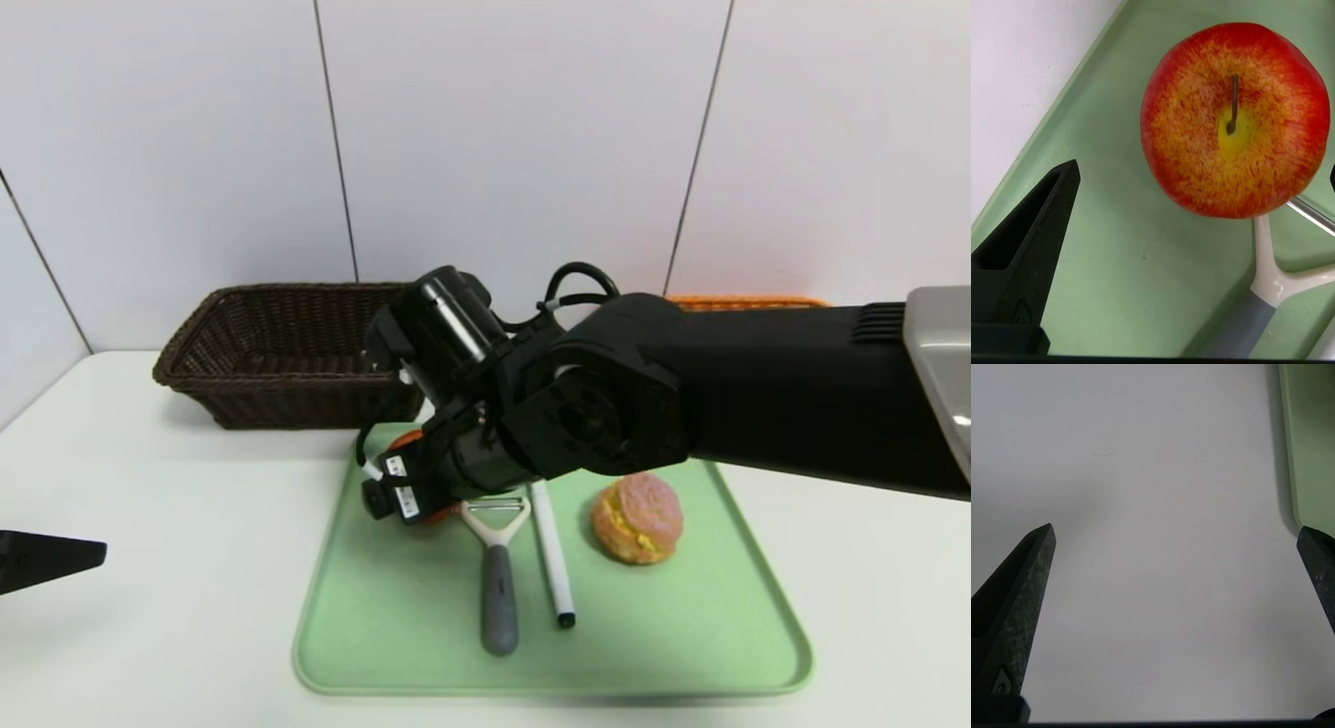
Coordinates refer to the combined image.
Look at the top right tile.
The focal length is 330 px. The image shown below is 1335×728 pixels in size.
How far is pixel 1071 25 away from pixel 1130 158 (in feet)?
0.282

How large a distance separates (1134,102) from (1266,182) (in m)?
0.102

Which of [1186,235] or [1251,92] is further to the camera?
[1186,235]

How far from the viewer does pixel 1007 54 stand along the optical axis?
0.201 metres

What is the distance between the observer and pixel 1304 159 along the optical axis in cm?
11.6

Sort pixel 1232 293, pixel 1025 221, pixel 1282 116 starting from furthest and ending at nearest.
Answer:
pixel 1232 293 > pixel 1282 116 > pixel 1025 221

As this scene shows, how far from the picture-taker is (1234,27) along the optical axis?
12.0 cm

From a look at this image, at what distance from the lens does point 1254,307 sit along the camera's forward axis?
0.168 metres

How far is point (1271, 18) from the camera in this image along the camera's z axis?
180 mm

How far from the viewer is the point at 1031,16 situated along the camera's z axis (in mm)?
199

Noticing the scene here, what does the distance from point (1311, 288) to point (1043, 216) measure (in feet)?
0.513

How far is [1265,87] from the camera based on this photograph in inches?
4.53

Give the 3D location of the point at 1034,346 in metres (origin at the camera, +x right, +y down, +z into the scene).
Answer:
(-0.020, 0.029, 0.058)

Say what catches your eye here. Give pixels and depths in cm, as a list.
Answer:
- apple [1234,121]: 11.7 cm

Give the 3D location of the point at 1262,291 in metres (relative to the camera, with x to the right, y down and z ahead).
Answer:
(0.059, 0.059, 0.172)

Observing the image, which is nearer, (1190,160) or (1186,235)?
(1190,160)

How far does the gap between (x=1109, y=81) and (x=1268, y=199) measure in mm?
119

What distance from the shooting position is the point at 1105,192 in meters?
0.193
